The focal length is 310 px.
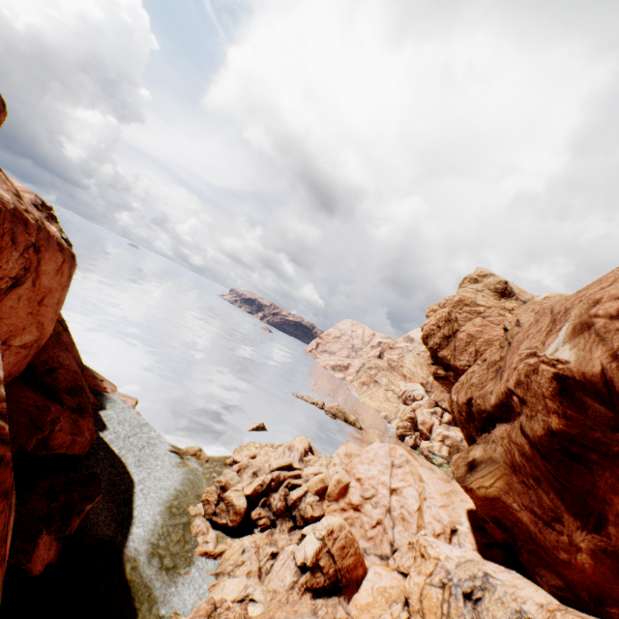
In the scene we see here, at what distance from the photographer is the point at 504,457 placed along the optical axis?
14.8 metres

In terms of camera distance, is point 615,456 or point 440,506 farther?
point 440,506

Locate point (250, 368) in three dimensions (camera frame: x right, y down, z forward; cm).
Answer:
(-1413, 1413, 7475)

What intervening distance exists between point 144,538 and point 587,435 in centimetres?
2255

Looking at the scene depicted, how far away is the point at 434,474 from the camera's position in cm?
2277

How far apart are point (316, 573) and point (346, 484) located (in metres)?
7.25

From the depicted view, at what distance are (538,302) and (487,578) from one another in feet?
57.1

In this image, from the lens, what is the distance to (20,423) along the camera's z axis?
1756 cm

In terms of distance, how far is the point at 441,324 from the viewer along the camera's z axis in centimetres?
5406

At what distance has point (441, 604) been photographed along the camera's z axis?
14.6 metres

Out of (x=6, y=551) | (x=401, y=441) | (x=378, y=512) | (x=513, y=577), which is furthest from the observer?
(x=401, y=441)

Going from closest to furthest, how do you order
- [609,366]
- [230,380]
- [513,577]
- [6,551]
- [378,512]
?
[6,551] < [609,366] < [513,577] < [378,512] < [230,380]

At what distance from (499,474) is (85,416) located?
25.9 m

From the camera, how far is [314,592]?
17.5 m

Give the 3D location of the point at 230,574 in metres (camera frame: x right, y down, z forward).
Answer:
(-4.68, 15.70, 18.38)

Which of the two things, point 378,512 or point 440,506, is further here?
point 378,512

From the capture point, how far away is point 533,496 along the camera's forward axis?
13.5 metres

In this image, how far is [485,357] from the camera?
22469 mm

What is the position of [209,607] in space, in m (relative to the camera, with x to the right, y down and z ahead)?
(-4.83, 14.39, 14.92)

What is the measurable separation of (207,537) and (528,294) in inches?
2635

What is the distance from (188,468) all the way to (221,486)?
563 centimetres

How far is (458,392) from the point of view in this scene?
22.4m

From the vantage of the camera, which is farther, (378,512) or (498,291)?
(498,291)
